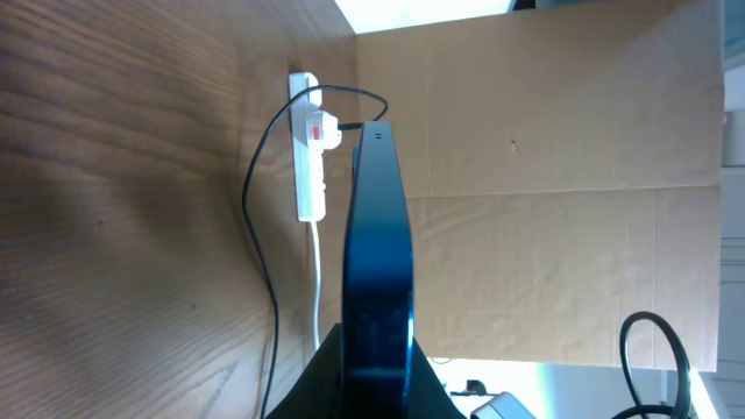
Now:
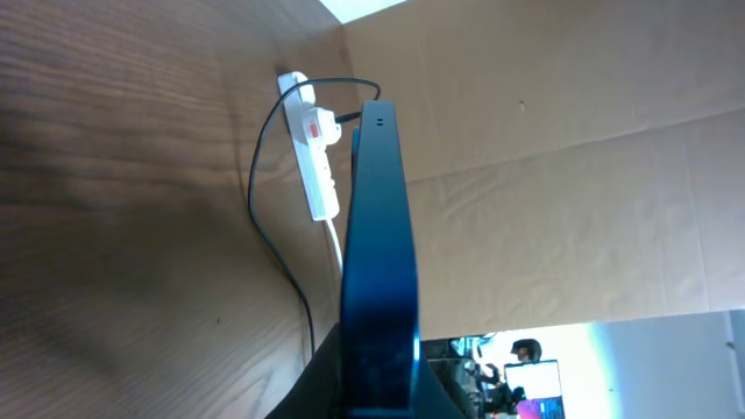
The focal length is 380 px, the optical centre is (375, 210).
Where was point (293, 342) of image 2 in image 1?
[259, 338]
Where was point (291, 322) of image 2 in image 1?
[260, 319]
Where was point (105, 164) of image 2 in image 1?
[115, 130]
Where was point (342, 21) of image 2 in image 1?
[357, 31]
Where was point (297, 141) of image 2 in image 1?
[297, 140]
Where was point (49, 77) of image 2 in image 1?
[79, 35]
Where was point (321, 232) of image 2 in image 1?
[304, 233]
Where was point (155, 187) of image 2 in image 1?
[158, 162]
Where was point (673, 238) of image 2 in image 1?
[631, 294]
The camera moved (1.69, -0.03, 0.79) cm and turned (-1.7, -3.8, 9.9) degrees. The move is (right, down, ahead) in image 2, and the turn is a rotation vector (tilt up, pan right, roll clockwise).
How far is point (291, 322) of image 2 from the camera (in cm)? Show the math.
Match in image 1: (260, 319)
Lens distortion: small
Without the rotation = (260, 319) rotated by (1.7, 3.8, -9.9) degrees = (307, 321)
Parallax in x = 307 - 291 = 16 px
Pixels from centre = 307 - 375 = -68 px
Depth = (focal length × move right - pixels from centre × move ahead) / parallax = (380 × 1.69 - (-68) × 0.79) / 16 = (642.2 - (-53.72)) / 16 = 695.92 / 16 = 43.5 cm
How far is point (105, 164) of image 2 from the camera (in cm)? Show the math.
Match in image 1: (115, 130)
Lens distortion: small
Without the rotation = (115, 130) rotated by (1.7, 3.8, -9.9) degrees = (139, 164)
Parallax in x = 139 - 105 = 34 px
Pixels from centre = 139 - 375 = -236 px
Depth = (focal length × move right - pixels from centre × move ahead) / parallax = (380 × 1.69 - (-236) × 0.79) / 34 = (642.2 - (-186.44)) / 34 = 828.64 / 34 = 24.4 cm
